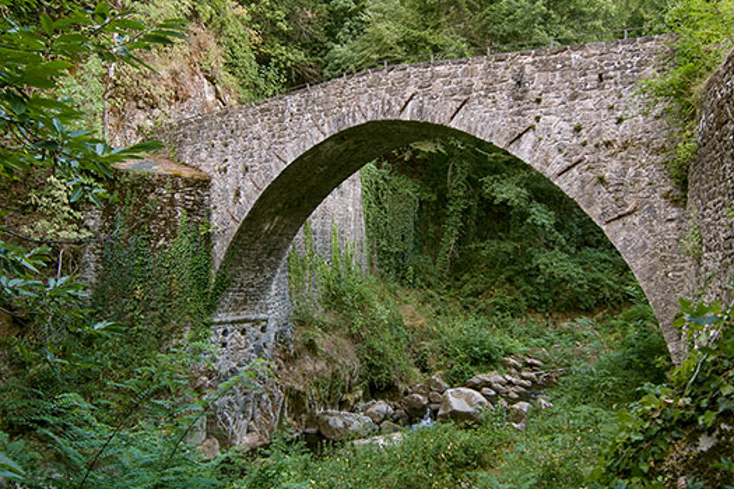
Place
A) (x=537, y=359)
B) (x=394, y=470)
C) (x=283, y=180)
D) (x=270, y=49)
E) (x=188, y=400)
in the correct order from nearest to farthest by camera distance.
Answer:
(x=188, y=400), (x=394, y=470), (x=283, y=180), (x=537, y=359), (x=270, y=49)

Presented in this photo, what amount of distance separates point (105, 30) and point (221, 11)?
11.7 metres

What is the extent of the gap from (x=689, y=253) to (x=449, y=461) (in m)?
2.81

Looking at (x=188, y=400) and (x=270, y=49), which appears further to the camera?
(x=270, y=49)

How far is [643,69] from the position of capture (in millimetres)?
4961

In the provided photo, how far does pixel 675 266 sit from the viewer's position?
177 inches

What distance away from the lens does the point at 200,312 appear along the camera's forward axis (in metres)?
8.29

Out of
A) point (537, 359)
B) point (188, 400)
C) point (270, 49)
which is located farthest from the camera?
point (270, 49)

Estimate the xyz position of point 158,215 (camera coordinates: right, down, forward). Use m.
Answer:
(-3.13, -0.42, 7.99)

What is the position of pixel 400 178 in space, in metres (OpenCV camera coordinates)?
(0.92, -1.79, 14.39)

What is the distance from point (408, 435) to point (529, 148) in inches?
133

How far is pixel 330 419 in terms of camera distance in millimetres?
8388

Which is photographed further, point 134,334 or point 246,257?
point 246,257

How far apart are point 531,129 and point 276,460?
4.16m

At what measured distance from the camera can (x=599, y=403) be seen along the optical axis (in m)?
6.25

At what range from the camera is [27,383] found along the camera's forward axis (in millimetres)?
5553

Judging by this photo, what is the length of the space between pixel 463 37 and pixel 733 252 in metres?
10.4

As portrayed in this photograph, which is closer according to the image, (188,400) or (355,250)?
(188,400)

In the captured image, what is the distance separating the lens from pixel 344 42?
14071 mm

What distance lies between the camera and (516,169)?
46.4ft

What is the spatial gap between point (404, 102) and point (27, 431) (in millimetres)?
5588

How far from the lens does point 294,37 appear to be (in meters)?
14.3

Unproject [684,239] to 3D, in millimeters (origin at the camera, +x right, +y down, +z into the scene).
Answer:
(2629, -38, 4343)
